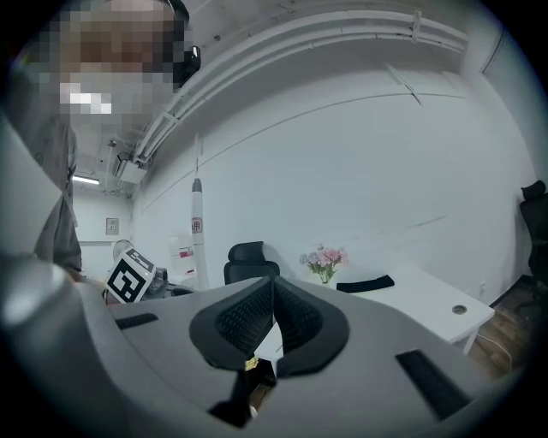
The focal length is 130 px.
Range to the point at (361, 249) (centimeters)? 69.9 centimeters.
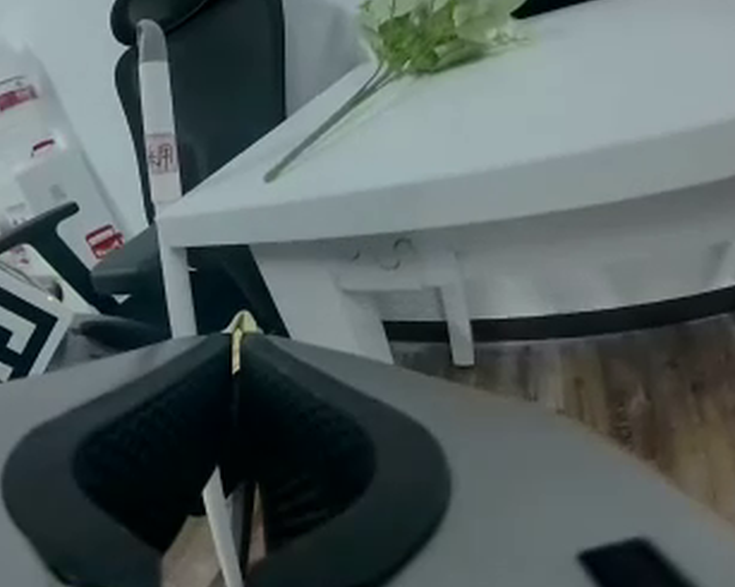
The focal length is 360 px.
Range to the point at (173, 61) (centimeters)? 55.3 centimeters.
